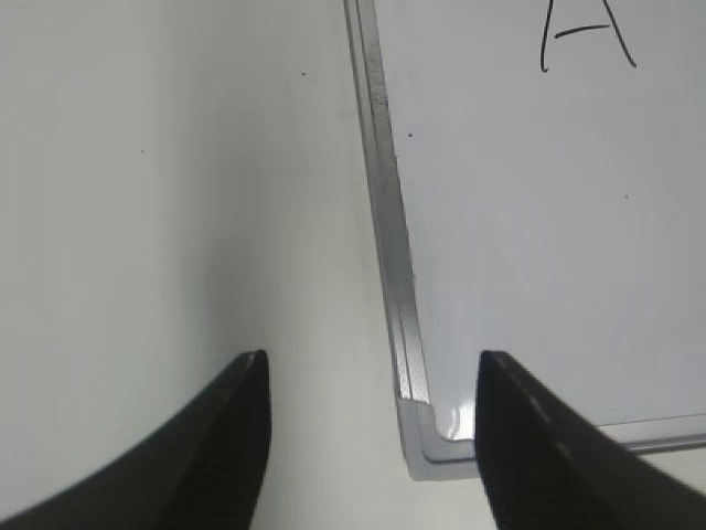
The camera sees the board near (x=507, y=243) at a depth of 33 centimetres.
The side offset from the fingertips to the board near (x=507, y=243) works out to 9 centimetres to the right.
